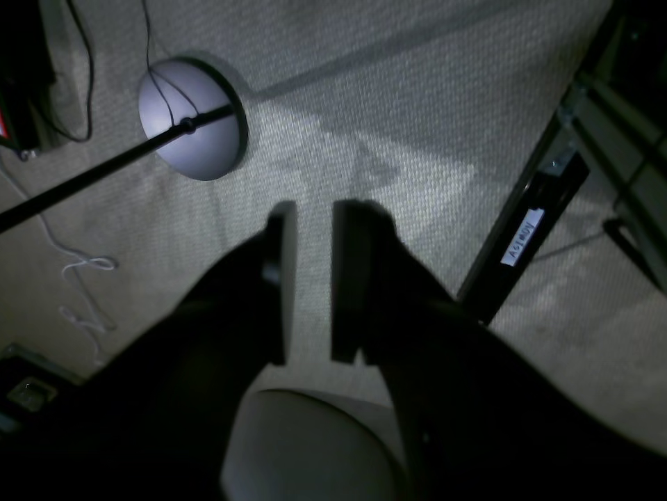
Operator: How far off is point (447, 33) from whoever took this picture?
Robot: About 52.1 centimeters.
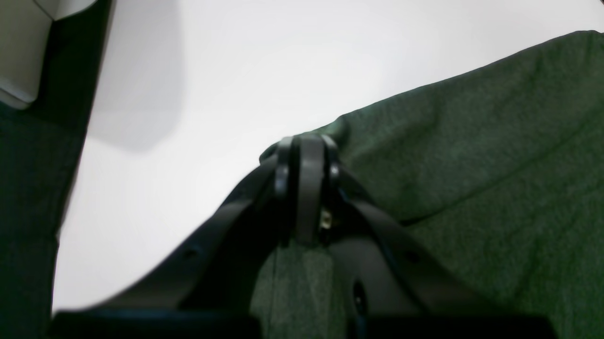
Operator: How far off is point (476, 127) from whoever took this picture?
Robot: About 17.6 centimeters.
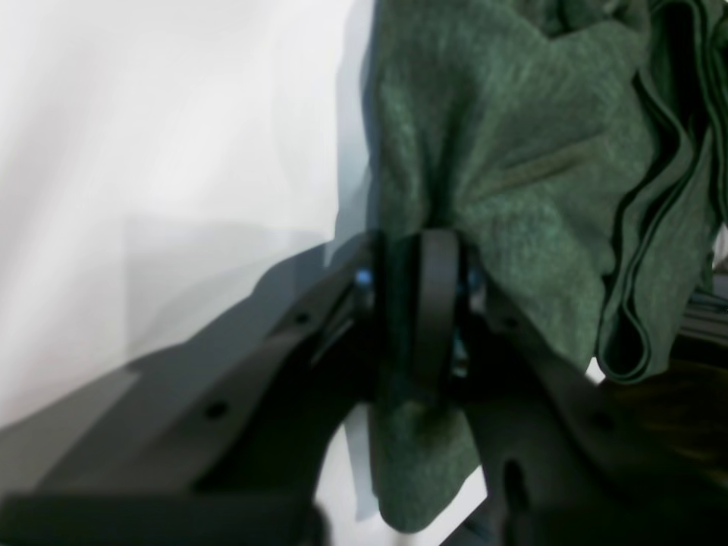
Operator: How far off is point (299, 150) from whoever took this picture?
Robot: About 11.4 centimeters.
